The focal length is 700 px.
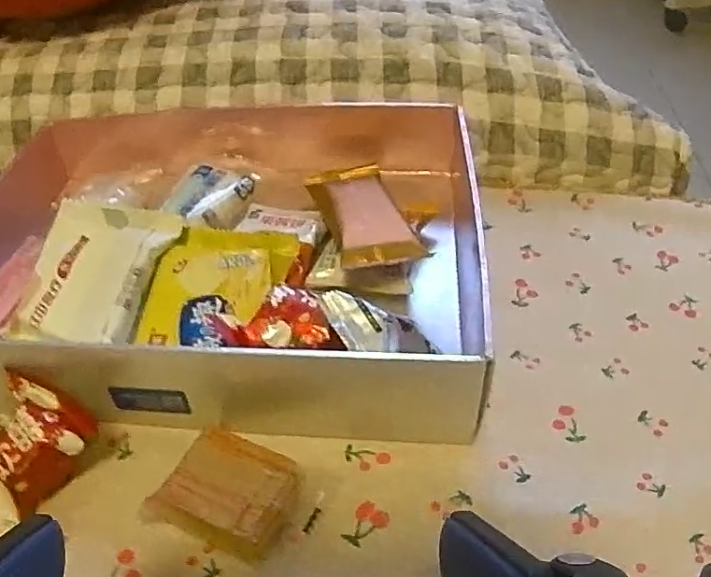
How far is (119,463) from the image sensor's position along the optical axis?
253 mm

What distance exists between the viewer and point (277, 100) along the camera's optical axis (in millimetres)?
403

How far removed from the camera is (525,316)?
1.029ft

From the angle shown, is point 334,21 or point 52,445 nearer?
point 52,445

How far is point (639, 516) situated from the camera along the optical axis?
23.0 centimetres

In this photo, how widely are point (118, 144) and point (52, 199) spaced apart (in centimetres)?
5.4

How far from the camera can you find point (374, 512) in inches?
9.31

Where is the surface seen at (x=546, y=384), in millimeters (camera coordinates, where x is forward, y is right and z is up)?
(282, 80, -38)

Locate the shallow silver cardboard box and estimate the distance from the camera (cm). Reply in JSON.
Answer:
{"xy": [300, 396], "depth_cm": 24.7}

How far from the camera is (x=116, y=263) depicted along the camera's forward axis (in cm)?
29.0

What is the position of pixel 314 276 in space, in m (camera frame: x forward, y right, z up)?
(0.321, -0.019, 0.005)

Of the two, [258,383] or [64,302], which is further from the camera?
[64,302]

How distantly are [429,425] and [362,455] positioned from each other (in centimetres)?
2.7

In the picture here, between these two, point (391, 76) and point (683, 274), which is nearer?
point (683, 274)

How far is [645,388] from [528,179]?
0.167 metres

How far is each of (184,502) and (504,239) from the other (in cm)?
21.7

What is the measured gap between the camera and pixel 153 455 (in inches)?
10.09

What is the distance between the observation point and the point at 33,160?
0.380m
